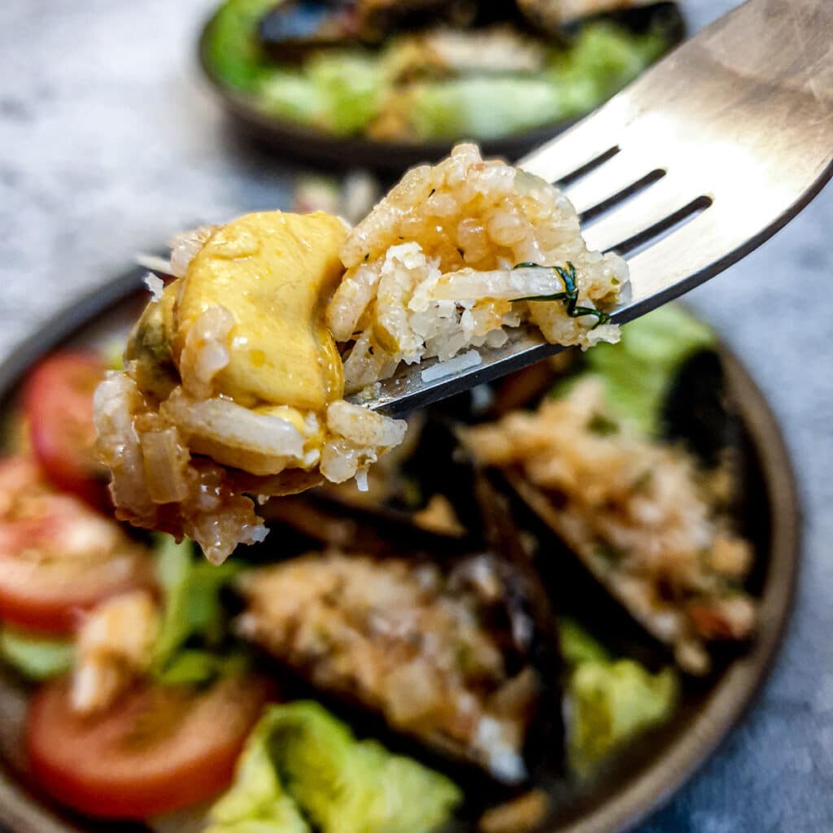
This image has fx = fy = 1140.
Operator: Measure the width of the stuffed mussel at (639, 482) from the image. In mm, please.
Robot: 42 mm
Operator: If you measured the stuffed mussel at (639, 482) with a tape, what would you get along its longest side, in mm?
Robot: 70 mm
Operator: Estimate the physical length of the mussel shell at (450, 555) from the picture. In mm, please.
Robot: 72 mm
